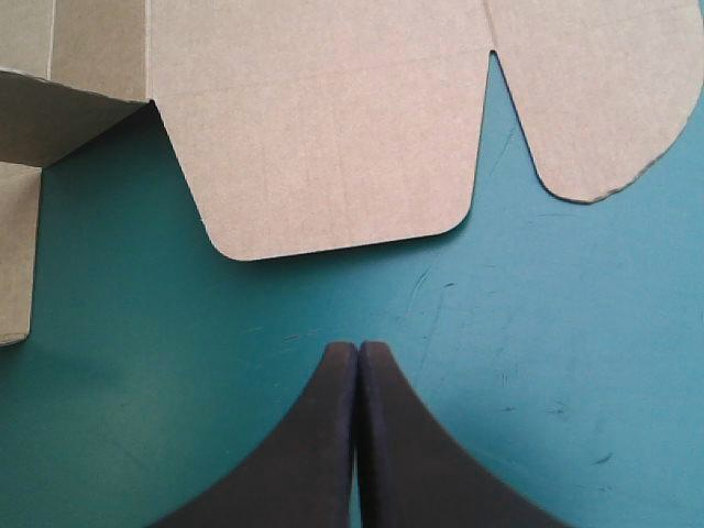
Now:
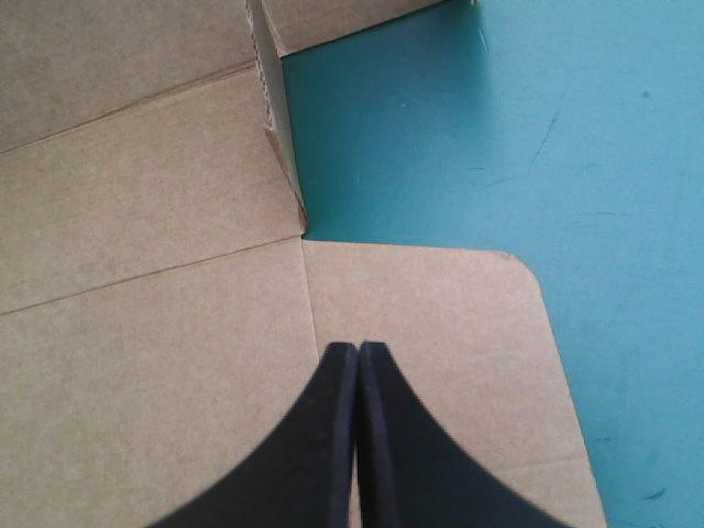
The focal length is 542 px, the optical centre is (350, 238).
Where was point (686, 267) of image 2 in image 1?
[627, 259]
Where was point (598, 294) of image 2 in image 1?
[551, 282]
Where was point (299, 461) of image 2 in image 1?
on the gripper
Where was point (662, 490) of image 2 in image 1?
[609, 455]
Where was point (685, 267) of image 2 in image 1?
[626, 259]
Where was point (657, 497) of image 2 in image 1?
[604, 462]
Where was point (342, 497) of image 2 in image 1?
on the gripper
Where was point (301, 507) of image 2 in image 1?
on the gripper
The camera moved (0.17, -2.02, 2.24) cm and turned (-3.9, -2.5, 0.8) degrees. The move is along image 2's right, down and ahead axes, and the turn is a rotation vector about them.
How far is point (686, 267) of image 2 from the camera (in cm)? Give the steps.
Same point in image 1: (627, 259)
Lens distortion: small
With the camera's turn undone = (627, 259) rotated by (3.9, 2.5, -0.8) degrees = (658, 218)
Parallax in y = 218 - 267 = -49 px
Pixels from centre = 218 - 238 = -20 px
Depth = (focal length * move down - pixels from centre * move ahead) / parallax = (542 * (-2.02) - (-20) * 2.24) / (-49) = (-1094.84 - (-44.8)) / (-49) = -1050.04 / (-49) = 21.4 cm
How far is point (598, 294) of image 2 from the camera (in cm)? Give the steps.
Same point in image 1: (551, 282)
Lens distortion: small
With the camera's turn undone = (551, 282) rotated by (3.9, 2.5, -0.8) degrees = (578, 242)
Parallax in y = 242 - 294 = -52 px
Pixels from centre = 242 - 238 = 4 px
Depth = (focal length * move down - pixels from centre * move ahead) / parallax = (542 * (-2.02) - 4 * 2.24) / (-52) = (-1094.84 - 8.96) / (-52) = -1103.8 / (-52) = 21.2 cm
